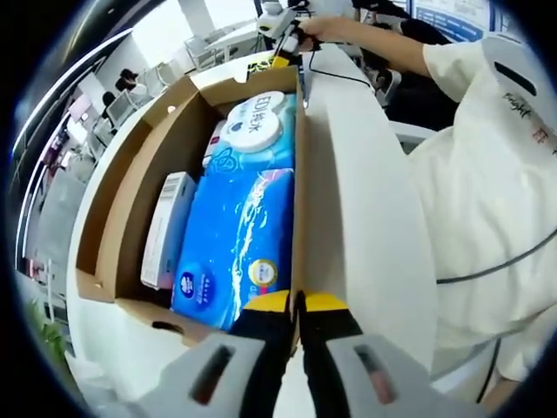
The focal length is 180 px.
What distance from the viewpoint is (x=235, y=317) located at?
0.340ft

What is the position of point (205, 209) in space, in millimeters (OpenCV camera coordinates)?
(-73, -2, 145)

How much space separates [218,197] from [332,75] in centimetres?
37.7

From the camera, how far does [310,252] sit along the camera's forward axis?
0.175 metres

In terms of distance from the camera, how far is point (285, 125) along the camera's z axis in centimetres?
17.4

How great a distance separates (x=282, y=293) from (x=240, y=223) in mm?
59

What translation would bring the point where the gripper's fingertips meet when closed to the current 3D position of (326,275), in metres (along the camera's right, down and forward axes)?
(0.036, 0.009, 0.038)

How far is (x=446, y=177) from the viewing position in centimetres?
15.6

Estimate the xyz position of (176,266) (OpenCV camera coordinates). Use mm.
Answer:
(-105, 51, 138)

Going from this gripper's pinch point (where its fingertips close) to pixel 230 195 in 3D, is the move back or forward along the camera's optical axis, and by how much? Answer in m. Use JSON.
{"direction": "forward", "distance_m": 0.021}

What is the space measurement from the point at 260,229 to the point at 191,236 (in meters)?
0.062

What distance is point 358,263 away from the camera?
16.2 centimetres

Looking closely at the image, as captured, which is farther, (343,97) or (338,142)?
(343,97)

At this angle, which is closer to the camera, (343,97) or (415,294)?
(415,294)

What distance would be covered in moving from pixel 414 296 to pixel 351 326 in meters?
0.116

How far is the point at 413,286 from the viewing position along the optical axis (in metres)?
0.140

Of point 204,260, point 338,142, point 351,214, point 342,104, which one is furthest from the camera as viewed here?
point 342,104

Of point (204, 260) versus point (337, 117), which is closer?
point (204, 260)

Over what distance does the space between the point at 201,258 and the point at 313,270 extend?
0.101m

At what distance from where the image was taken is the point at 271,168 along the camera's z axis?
0.517ft

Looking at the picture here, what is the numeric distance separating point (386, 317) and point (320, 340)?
11.2 centimetres

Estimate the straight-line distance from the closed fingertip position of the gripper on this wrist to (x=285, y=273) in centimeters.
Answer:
1.1

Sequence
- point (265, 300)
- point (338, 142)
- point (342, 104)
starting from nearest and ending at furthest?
point (265, 300)
point (338, 142)
point (342, 104)

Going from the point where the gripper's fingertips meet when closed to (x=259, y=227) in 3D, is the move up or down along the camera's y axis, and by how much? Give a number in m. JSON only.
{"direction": "up", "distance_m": 0.039}

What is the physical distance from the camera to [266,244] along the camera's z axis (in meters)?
0.124

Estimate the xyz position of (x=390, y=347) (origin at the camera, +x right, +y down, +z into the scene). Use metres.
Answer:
(0.040, 0.054, 0.050)

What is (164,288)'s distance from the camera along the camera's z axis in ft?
0.412
